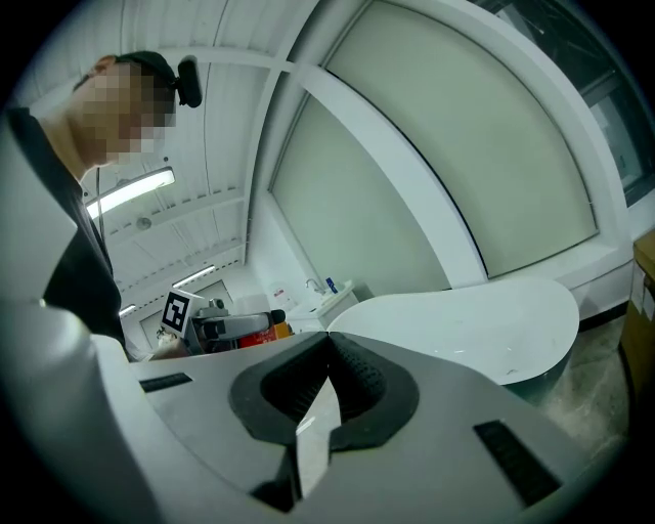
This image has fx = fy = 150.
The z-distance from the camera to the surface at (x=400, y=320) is 39.1 in.
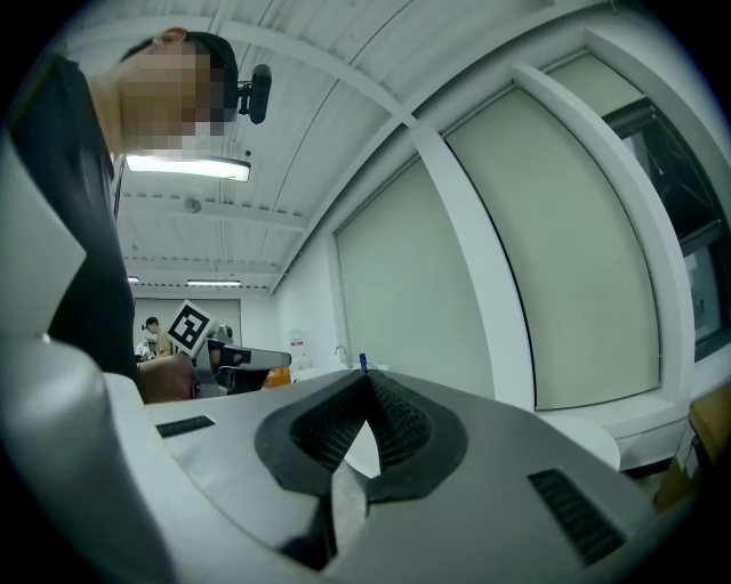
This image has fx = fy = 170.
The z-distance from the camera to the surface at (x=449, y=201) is 38.5 in.
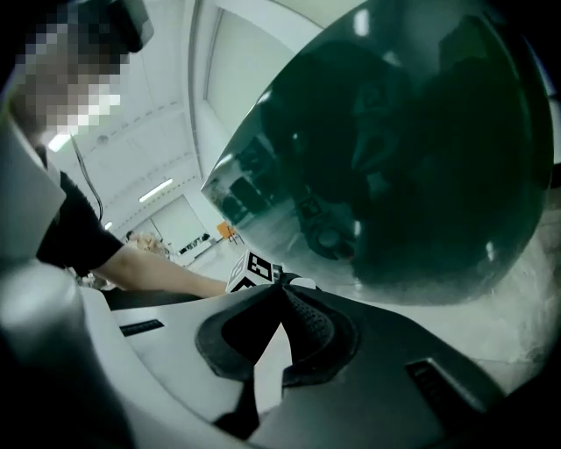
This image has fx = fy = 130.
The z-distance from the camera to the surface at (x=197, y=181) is 194.8 in.
